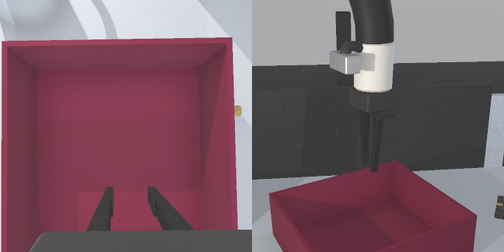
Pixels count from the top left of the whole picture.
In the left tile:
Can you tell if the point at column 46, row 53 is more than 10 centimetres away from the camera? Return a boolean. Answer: True
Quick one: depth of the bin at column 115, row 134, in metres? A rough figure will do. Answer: 0.29 metres
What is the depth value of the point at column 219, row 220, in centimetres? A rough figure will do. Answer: 24 centimetres
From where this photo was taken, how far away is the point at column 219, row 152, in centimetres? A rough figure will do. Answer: 24 centimetres
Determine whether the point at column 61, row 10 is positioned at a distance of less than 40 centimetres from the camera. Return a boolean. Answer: True
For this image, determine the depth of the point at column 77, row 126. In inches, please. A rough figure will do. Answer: 11 inches
